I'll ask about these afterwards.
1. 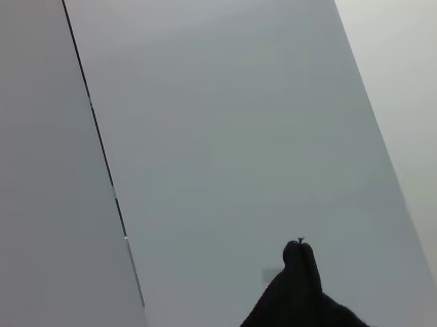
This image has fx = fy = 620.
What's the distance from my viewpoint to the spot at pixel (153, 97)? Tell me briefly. About 98.2 centimetres from the camera.
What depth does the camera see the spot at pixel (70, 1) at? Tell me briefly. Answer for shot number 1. I'd say 104.3 centimetres.
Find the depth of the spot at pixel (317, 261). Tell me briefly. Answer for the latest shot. Maybe 87.8 centimetres.
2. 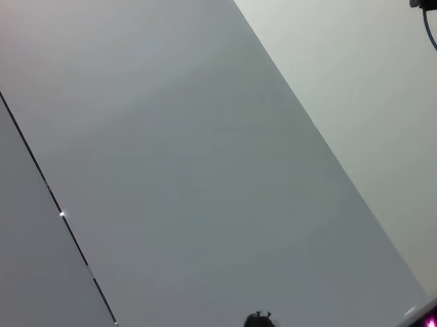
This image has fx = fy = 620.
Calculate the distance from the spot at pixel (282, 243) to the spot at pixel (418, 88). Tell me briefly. That's roughly 165.2 centimetres.
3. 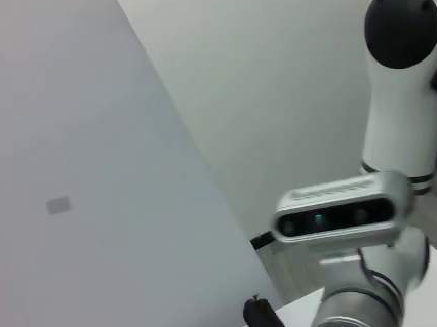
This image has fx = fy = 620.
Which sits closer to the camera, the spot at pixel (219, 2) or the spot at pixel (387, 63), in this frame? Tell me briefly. Closer: the spot at pixel (387, 63)
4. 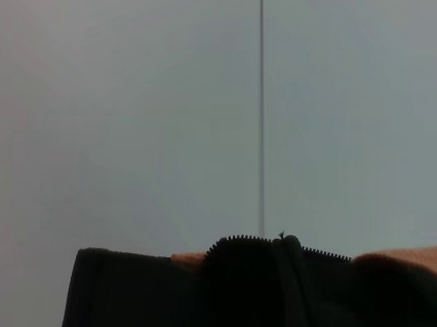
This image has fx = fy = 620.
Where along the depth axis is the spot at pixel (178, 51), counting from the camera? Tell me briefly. Looks like 60.3 centimetres.
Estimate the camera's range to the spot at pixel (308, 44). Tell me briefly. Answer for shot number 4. About 74.6 centimetres.
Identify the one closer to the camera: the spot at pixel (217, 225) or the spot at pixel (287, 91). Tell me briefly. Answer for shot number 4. The spot at pixel (217, 225), I think.
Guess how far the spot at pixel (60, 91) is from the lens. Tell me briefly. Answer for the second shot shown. The depth is 103.0 centimetres.
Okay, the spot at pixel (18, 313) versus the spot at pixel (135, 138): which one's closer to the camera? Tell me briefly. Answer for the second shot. The spot at pixel (18, 313) is closer to the camera.
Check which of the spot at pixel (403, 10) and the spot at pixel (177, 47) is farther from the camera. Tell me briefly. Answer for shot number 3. The spot at pixel (177, 47) is more distant.
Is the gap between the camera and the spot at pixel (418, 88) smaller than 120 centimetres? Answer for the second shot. no
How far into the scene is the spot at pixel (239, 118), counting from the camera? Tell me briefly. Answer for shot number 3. About 248.1 centimetres from the camera.
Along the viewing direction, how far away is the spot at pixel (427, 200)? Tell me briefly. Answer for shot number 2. Estimated at 232.3 centimetres.
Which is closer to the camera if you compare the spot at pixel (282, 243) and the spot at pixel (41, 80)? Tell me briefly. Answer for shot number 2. Going with the spot at pixel (282, 243).
